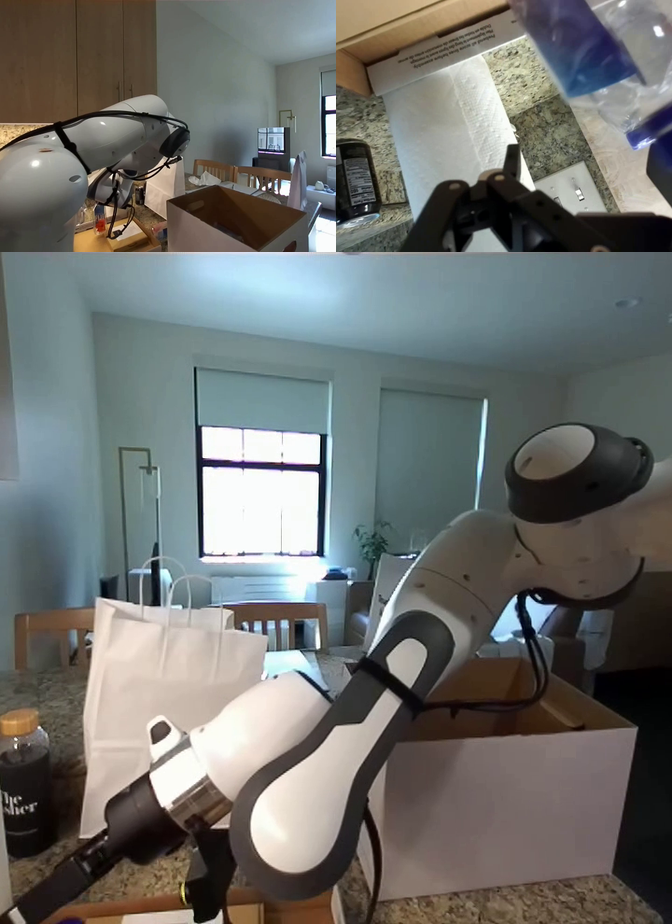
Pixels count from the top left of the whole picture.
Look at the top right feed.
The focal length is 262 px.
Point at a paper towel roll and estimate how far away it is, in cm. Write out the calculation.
Position in the image: (446, 111)
Edge pixels: (398, 156), (506, 114)
Size in the image = √((506 − 398)² + (156 − 114)²) = 116 px
True size ≈ 12.2 cm
Distance = focal length × true size / size in the image = 262 × 12.2 / 116 = 27.6 cm
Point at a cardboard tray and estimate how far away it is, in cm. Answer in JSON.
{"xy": [390, 79], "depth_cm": 26.3}
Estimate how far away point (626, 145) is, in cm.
45.0
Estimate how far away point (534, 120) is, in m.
0.561
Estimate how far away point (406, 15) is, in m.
0.200
